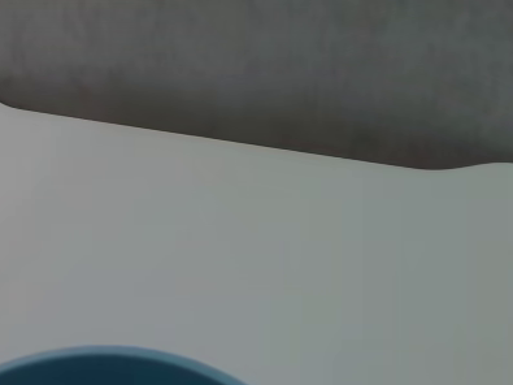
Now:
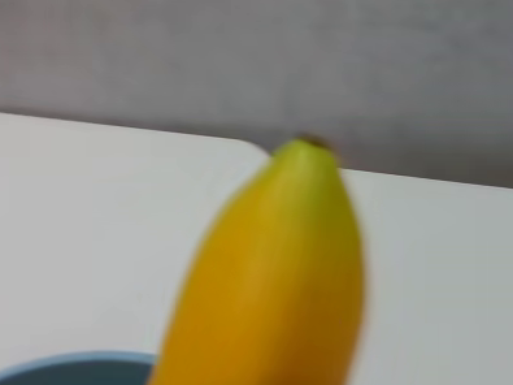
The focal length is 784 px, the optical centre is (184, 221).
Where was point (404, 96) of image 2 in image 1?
[127, 44]
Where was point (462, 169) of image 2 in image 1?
[183, 117]
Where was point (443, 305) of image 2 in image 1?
[136, 239]
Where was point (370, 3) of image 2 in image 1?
out of view
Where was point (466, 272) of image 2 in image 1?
[163, 210]
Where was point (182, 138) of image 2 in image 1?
out of view
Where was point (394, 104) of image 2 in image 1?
[118, 51]
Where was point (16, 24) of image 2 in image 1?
out of view
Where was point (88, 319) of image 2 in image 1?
out of view
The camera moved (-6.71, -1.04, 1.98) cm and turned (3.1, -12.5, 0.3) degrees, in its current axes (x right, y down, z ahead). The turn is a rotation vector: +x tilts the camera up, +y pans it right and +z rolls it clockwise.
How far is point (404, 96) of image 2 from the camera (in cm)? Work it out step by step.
Same point in image 1: (127, 44)
Lens distortion: small
Corrected for the turn = (127, 44) rotated by (-3.1, 12.5, -0.3) degrees = (298, 87)
Disparity in x = 298 − 404 = -106 px
Pixels from centre = 298 − 184 = 114 px
Depth = (focal length × move right − pixels from centre × move ahead) ÷ disparity = (784 × (-6.71) − 114 × 1.98) ÷ (-106) = (-5260.64 − 225.72) ÷ (-106) = -5486.36 ÷ (-106) = 51.8 cm
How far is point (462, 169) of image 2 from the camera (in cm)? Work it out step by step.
Same point in image 1: (183, 117)
Lens distortion: small
Corrected for the turn = (183, 117) rotated by (-3.1, 12.5, -0.3) degrees = (356, 158)
Disparity in x = 356 − 462 = -106 px
Pixels from centre = 356 − 184 = 172 px
Depth = (focal length × move right − pixels from centre × move ahead) ÷ disparity = (784 × (-6.71) − 172 × 1.98) ÷ (-106) = (-5260.64 − 340.56) ÷ (-106) = -5601.2 ÷ (-106) = 52.8 cm
